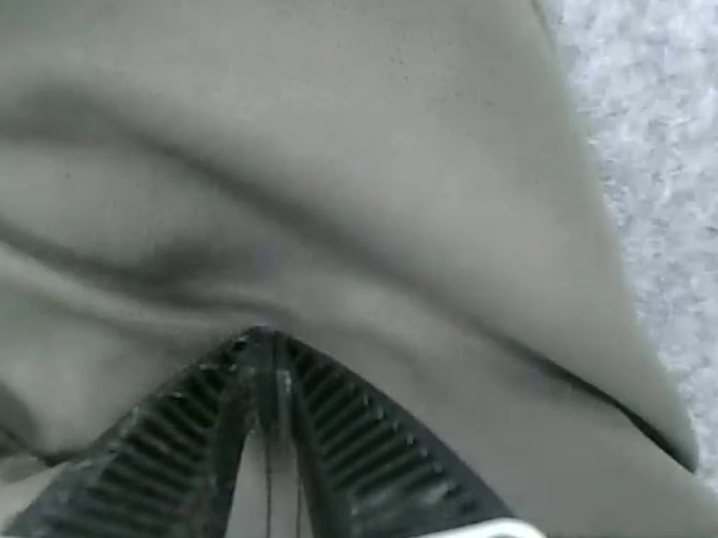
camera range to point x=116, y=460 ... 9.2 centimeters
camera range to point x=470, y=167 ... 12.2 centimeters
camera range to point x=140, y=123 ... 11.4 centimeters
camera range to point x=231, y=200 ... 12.5 centimeters
